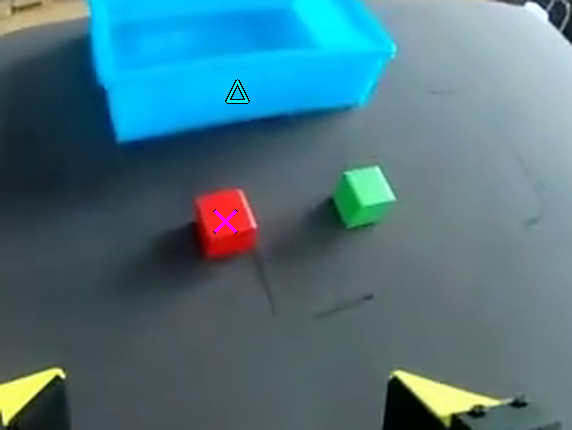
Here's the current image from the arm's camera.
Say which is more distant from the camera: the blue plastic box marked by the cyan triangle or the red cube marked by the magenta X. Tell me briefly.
The more distant is the blue plastic box.
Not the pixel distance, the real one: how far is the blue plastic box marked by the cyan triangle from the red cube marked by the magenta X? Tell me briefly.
It comes to 10.3 centimeters.
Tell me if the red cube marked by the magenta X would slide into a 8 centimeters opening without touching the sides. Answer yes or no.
Yes
